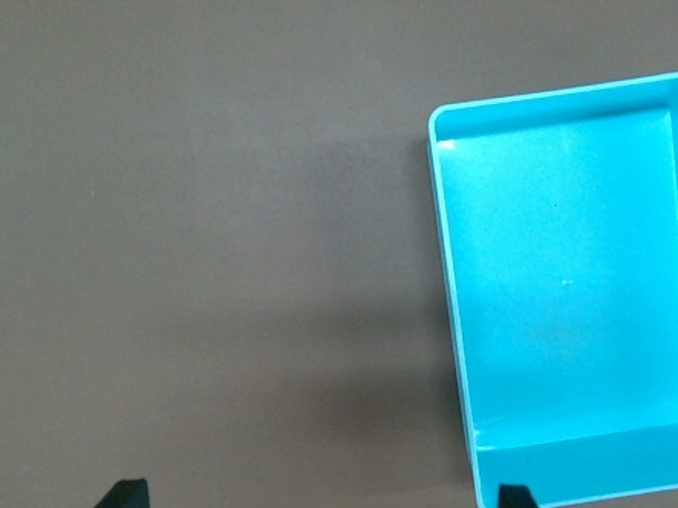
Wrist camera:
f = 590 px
Can you tell how far pixel (152, 309) is from the camera?
(A) 555 millimeters
(B) 262 millimeters
(C) 1175 millimeters
(D) 124 millimeters
=> A
Say the depth of pixel (625, 456).
(A) 500 millimeters
(B) 236 millimeters
=> A
What's the z-distance of pixel (531, 322) from the camera?
(A) 538 millimeters
(B) 328 millimeters
(C) 1449 millimeters
(D) 883 millimeters
=> A
Please tell me the depth of pixel (357, 277) as seen from the camera.
(A) 1164 millimeters
(B) 544 millimeters
=> B
What's the as-the-crow-flies distance from pixel (35, 117) to pixel (280, 135)?
(A) 327 millimeters
(B) 149 millimeters
(C) 221 millimeters
(D) 484 millimeters
=> C
Estimate the distance from the camera to pixel (141, 355).
(A) 3770 millimeters
(B) 1994 millimeters
(C) 1055 millimeters
(D) 558 millimeters
=> D
From the camera, how far is pixel (35, 117)?
(A) 549 millimeters
(B) 1179 millimeters
=> A
Checking: how far is pixel (280, 135) from my camera right now?
(A) 540 millimeters
(B) 124 millimeters
(C) 259 millimeters
=> A
